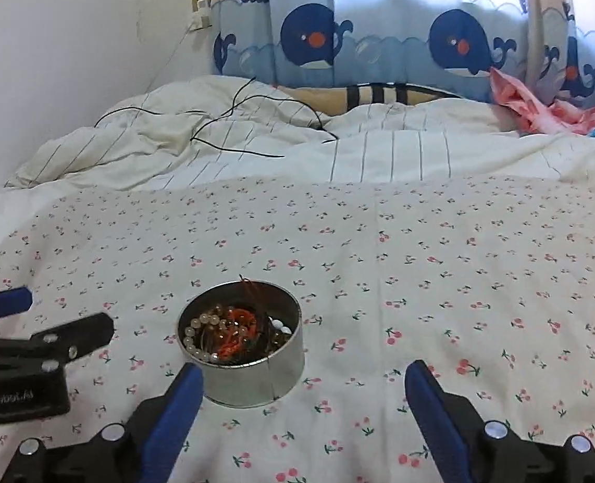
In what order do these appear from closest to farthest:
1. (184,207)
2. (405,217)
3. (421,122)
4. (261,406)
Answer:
1. (261,406)
2. (405,217)
3. (184,207)
4. (421,122)

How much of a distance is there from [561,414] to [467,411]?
0.17m

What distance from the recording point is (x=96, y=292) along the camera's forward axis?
1.088 ft

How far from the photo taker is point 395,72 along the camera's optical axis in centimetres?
89.4

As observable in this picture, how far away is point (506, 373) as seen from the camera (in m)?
0.18

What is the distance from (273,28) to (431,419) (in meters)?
1.10

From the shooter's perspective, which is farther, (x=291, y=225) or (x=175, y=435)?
(x=291, y=225)

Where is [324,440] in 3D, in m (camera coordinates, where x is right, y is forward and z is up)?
(0.017, 0.177, -0.127)

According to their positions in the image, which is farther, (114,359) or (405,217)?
(405,217)

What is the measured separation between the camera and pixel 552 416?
148mm

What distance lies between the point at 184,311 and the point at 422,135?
1.855 feet

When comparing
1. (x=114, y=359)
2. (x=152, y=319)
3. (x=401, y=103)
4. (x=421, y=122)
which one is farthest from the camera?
(x=401, y=103)

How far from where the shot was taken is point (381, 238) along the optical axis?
366 mm

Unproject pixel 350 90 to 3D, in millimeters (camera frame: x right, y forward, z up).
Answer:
(159, 903, 468)

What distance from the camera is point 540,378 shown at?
0.17 metres

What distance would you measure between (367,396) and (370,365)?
3.1cm

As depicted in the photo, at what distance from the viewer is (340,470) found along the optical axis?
0.516 ft

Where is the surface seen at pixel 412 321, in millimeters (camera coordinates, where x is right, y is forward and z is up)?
(96, 249, -65)

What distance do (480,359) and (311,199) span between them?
0.35 m

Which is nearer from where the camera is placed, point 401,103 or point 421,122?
point 421,122

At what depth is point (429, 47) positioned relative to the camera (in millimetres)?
815

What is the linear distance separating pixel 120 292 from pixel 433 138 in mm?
604

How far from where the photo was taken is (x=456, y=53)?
801mm
